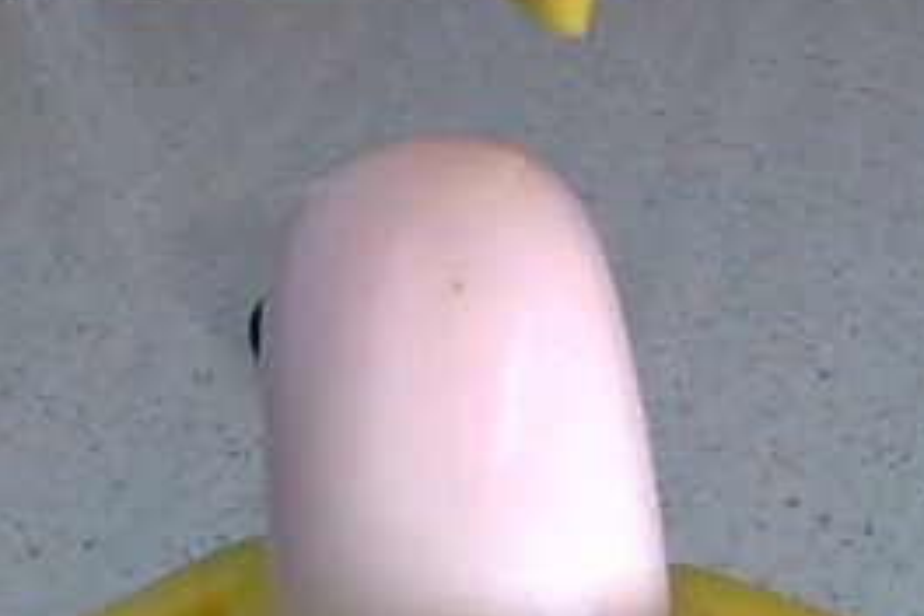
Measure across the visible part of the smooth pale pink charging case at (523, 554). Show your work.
Real size ≈ 1.9 cm
Edge pixels: (272, 569), (663, 546)
Size in the image = sqrt((663 - 272)^2 + (569 - 546)^2) = 392 px
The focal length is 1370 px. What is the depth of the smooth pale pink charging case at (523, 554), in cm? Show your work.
Distance = focal length * real size / size in the image = 1370 * 1.9 / 392 = 6.6 cm
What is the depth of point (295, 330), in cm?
7.0
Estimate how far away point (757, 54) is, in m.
0.570
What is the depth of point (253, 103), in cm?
63.4
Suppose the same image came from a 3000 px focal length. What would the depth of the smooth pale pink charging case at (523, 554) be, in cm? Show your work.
Distance = focal length * real size / size in the image = 3000 * 1.9 / 392 = 14.5 cm
